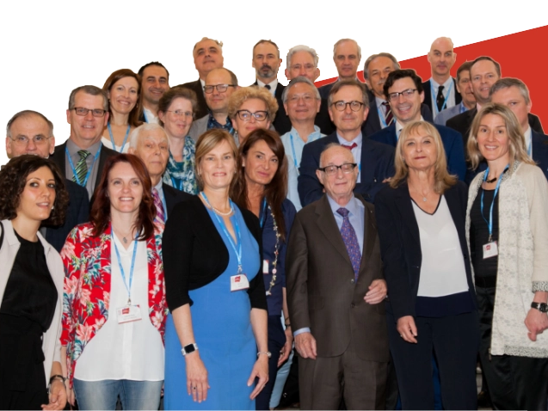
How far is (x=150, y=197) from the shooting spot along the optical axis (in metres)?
3.42

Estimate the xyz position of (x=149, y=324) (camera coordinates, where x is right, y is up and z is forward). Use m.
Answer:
(-0.58, -0.55, 3.17)

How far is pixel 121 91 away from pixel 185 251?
219 cm

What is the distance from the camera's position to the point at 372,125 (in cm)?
564

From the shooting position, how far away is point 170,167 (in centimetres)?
457

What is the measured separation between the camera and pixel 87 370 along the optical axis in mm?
3084

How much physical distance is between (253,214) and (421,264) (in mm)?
948

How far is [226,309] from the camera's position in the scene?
10.4 ft

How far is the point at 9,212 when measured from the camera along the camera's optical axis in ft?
10.1

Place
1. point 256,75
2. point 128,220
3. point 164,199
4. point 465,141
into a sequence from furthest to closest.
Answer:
point 256,75 → point 465,141 → point 164,199 → point 128,220

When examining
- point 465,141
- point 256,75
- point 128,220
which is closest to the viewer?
point 128,220

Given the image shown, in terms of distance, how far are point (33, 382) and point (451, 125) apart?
3537 millimetres

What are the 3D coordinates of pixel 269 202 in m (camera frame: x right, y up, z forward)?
(-0.02, 0.02, 3.90)

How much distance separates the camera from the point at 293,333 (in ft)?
12.0

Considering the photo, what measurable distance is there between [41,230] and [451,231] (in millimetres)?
2273

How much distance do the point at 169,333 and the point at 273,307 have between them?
0.75 meters

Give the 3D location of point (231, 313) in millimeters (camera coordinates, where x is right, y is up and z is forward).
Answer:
(-196, -503, 3171)

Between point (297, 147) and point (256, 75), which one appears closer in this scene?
point (297, 147)

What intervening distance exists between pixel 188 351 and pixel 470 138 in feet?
7.13

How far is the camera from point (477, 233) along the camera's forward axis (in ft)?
12.3

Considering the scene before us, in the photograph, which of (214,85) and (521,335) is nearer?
(521,335)

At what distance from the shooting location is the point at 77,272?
3.21 metres

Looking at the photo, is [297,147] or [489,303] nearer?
[489,303]
